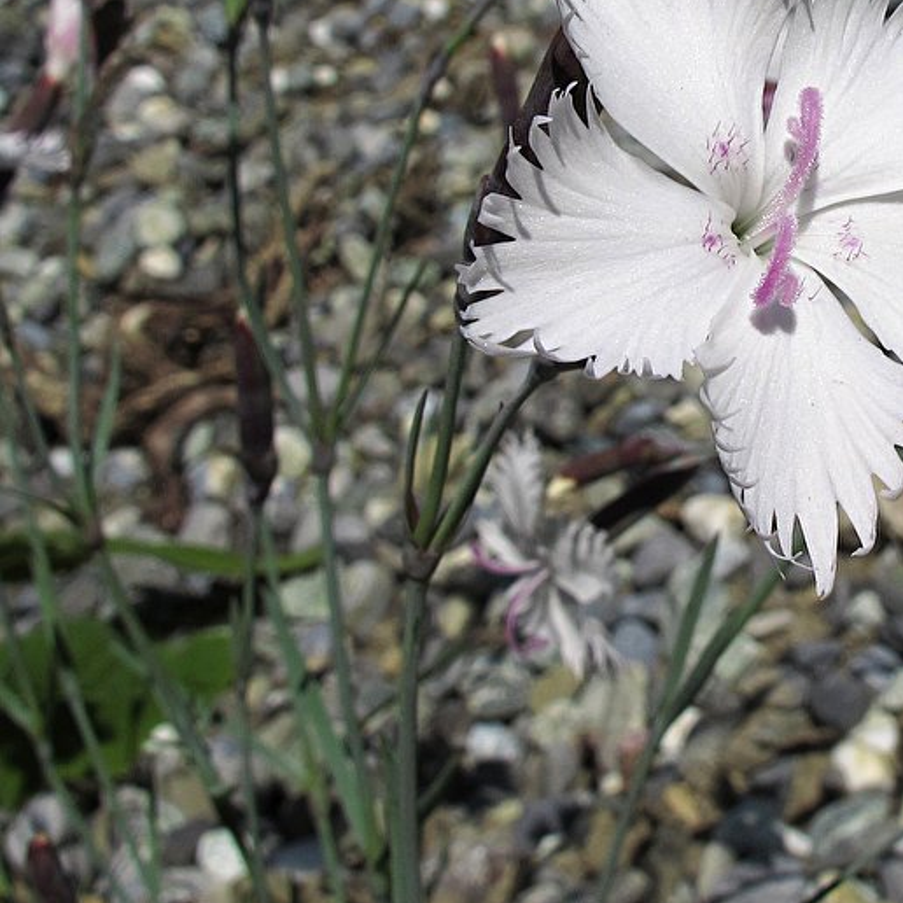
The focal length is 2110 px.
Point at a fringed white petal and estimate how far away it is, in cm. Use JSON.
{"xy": [807, 420], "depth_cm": 10.2}
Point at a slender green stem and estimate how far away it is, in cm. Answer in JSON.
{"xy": [396, 186], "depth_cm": 12.8}
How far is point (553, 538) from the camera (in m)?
0.14
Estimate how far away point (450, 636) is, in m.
0.18
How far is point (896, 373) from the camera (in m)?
0.10
